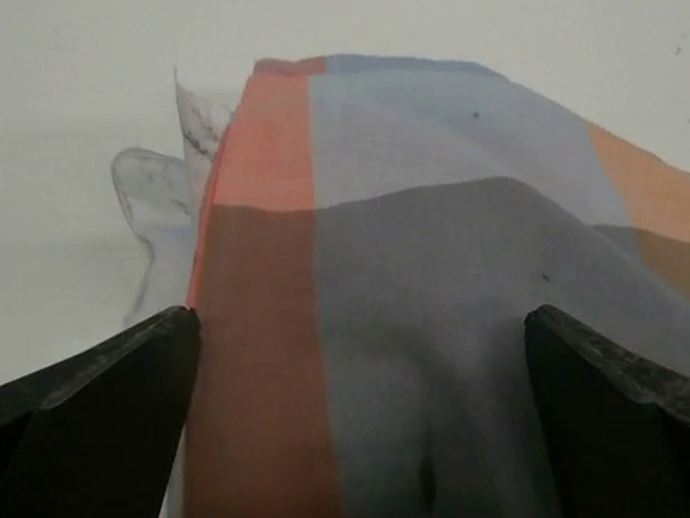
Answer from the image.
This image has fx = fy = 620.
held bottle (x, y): not visible
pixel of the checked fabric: (410, 303)
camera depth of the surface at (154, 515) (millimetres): 128
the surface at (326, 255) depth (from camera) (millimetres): 165
